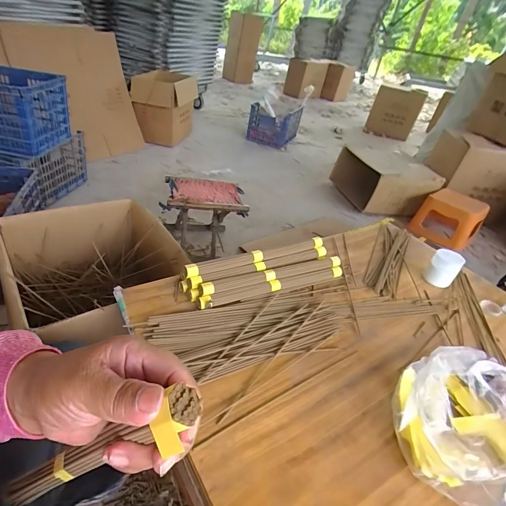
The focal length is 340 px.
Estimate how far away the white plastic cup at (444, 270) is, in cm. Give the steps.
Endpoints: (454, 251), (433, 285)
Real size ~ 8.6 cm
Size in the image = sqrt((454 - 433)**2 + (285 - 251)**2) = 40 px
Depth = focal length * real size / size in the image = 340 * 8.6 / 40 = 73.1 cm
